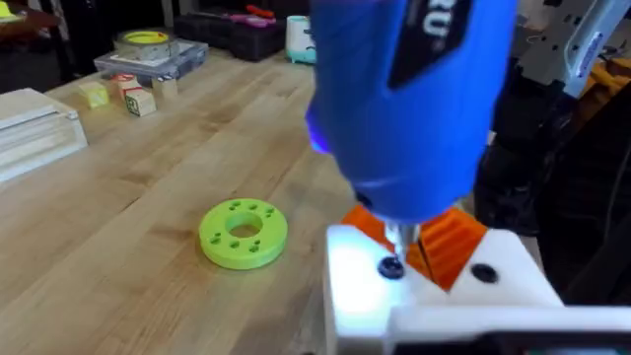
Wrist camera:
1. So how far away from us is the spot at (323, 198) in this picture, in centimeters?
44.5 cm.
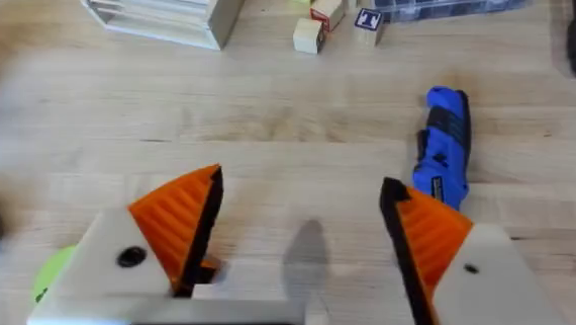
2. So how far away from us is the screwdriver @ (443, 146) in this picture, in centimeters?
37.5 cm.
